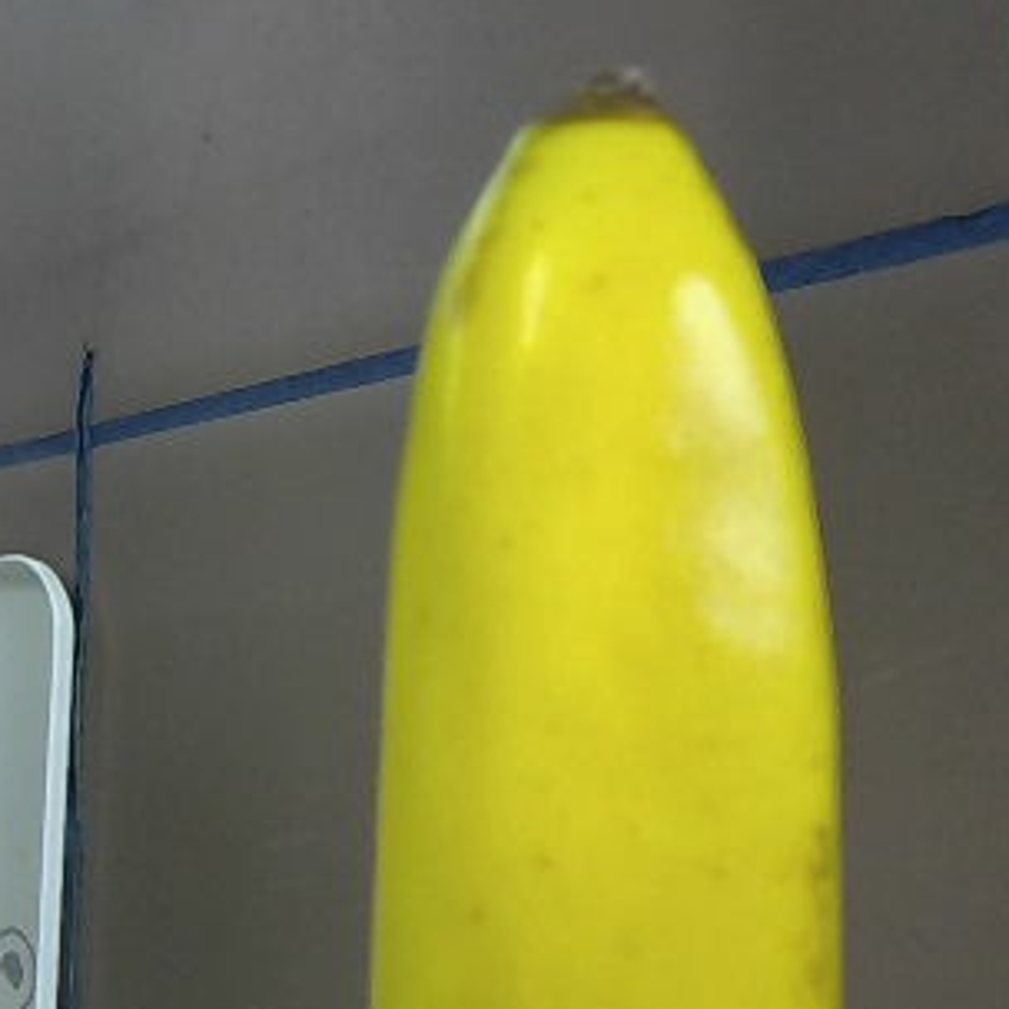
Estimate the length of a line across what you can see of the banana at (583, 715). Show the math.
Physical size: about 3.4 cm
Endpoints: (383, 715), (834, 715)
Apparent size = 834 - 383 = 451 px
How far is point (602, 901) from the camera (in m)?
0.104
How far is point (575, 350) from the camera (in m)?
0.116
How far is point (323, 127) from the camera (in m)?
0.568
